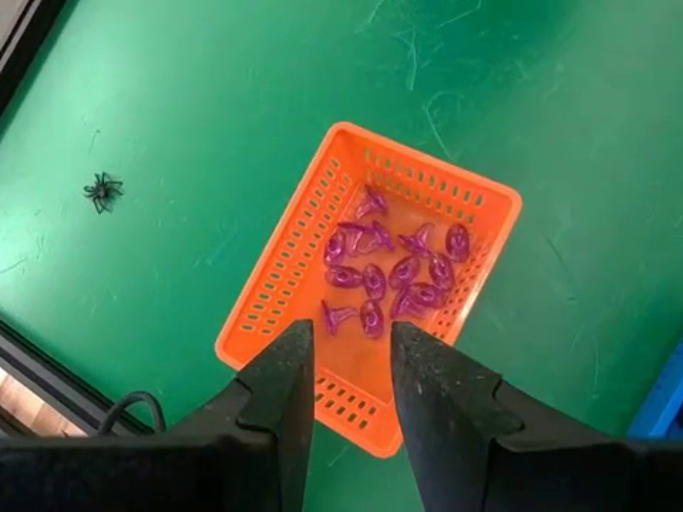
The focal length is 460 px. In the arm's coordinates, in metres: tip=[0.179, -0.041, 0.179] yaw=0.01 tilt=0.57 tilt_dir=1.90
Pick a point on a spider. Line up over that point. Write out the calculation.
Spider: pixel (103, 192)
Going straight down, the gripper lands at: (389, 344)
Error right in the picture ~ -0.221 m
Error up in the picture ~ 0.120 m
Picture right, in the arm's axes = (cos(yaw), sin(yaw)) = (cos(0.01), sin(0.01)) = (1.000, 0.010)
Picture up, in the arm's axes = (-sin(yaw), cos(yaw)) = (-0.010, 1.000)
Move = error right * picture right + error up * picture up = -0.221 * (1.000, 0.010) + 0.120 * (-0.010, 1.000) = (-0.222, 0.118) m
Target = tip + move = (0.179, -0.041) + (-0.222, 0.118) = (-0.043, 0.077) m
Distance to move = sqrt((-0.222)**2 + 0.118**2) = 0.251 m
Lined up before moving (within 0.02 m)? 0.251 >= 0.02, so no
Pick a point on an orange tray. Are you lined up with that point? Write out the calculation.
Orange tray: pixel (436, 192)
Going straight down, the gripper lands at: (389, 344)
Error right in the picture ~ 0.032 m
Error up in the picture ~ 0.088 m
Picture right, in the arm's axes = (cos(yaw), sin(yaw)) = (cos(0.01), sin(0.01)) = (1.000, 0.010)
Picture up, in the arm's axes = (-sin(yaw), cos(yaw)) = (-0.010, 1.000)
Move = error right * picture right + error up * picture up = 0.032 * (1.000, 0.010) + 0.088 * (-0.010, 1.000) = (0.031, 0.088) m
Target = tip + move = (0.179, -0.041) + (0.031, 0.088) = (0.210, 0.047) m
Distance to move = sqrt(0.031**2 + 0.088**2) = 0.093 m
Lined up (within 0.02 m)? 0.093 >= 0.02, so no
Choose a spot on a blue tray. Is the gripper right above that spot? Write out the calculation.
Blue tray: pixel (682, 376)
Going straight down, the gripper lands at: (389, 344)
Error right in the picture ~ 0.133 m
Error up in the picture ~ -0.015 m
Picture right, in the arm's axes = (cos(yaw), sin(yaw)) = (cos(0.01), sin(0.01)) = (1.000, 0.010)
Picture up, in the arm's axes = (-sin(yaw), cos(yaw)) = (-0.010, 1.000)
Move = error right * picture right + error up * picture up = 0.133 * (1.000, 0.010) + (-0.015) * (-0.010, 1.000) = (0.133, -0.014) m
Target = tip + move = (0.179, -0.041) + (0.133, -0.014) = (0.312, -0.055) m
Distance to move = sqrt(0.133**2 + (-0.014)**2) = 0.134 m
Lined up (within 0.02 m)? 0.134 >= 0.02, so no
